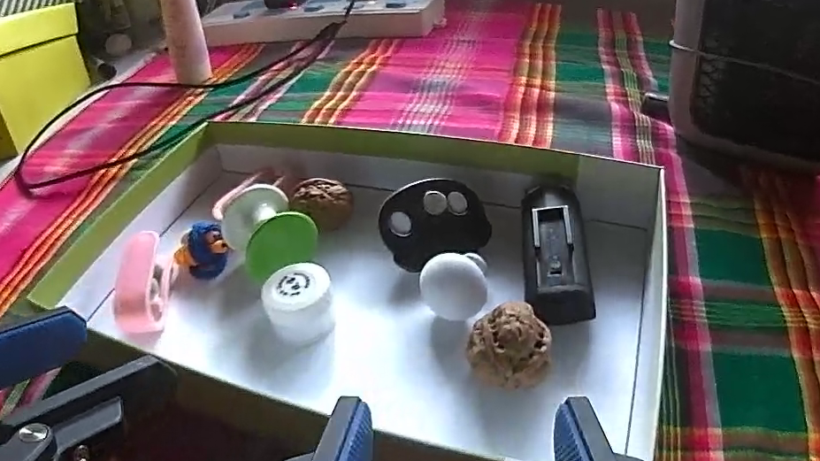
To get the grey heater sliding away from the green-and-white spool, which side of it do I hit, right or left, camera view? left
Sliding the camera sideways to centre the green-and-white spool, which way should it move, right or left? left
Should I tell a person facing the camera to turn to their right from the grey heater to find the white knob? yes
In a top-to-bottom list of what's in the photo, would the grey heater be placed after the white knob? no
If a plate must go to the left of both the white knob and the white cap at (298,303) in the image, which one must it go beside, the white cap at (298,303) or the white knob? the white cap
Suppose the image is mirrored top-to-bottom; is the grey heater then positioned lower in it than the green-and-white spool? yes
